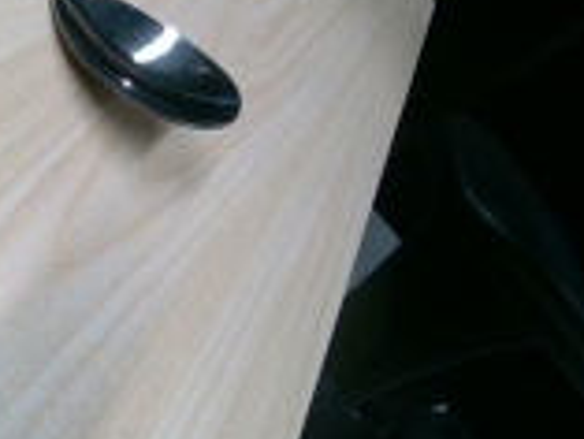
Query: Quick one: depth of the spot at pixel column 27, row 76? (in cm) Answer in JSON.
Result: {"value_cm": 15.9}
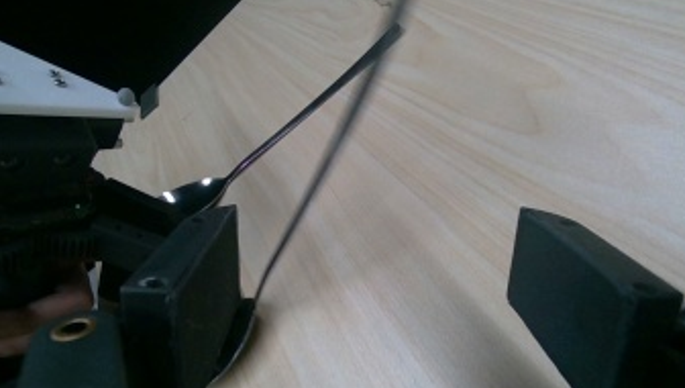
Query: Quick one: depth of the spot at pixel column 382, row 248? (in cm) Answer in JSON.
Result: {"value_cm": 17.8}
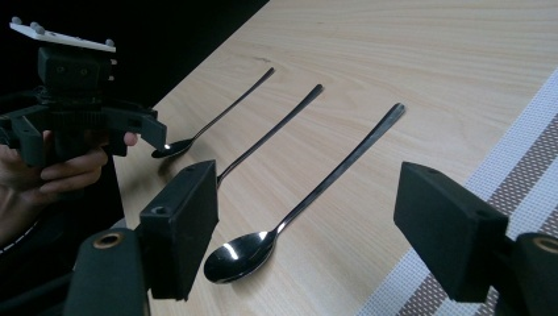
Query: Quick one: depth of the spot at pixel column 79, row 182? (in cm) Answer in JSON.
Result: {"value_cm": 29.0}
